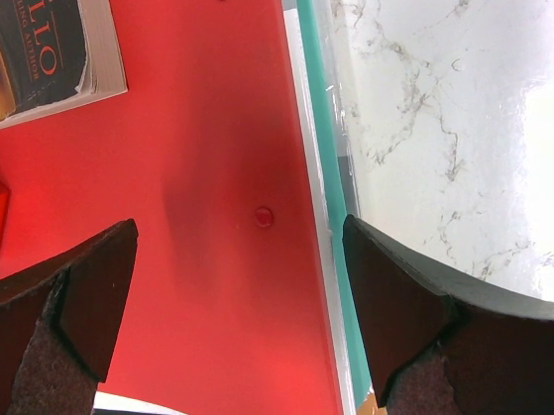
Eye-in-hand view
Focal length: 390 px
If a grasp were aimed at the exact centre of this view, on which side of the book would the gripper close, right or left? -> right
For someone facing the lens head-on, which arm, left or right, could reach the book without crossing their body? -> right
